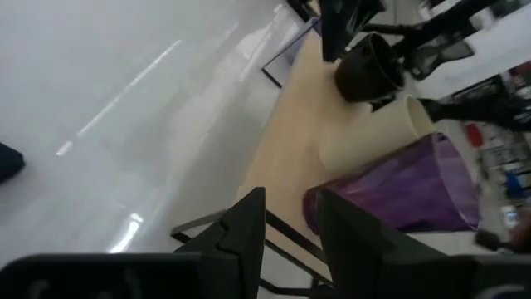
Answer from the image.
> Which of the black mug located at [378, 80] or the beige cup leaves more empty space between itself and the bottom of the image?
the black mug
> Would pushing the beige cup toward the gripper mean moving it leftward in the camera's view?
yes
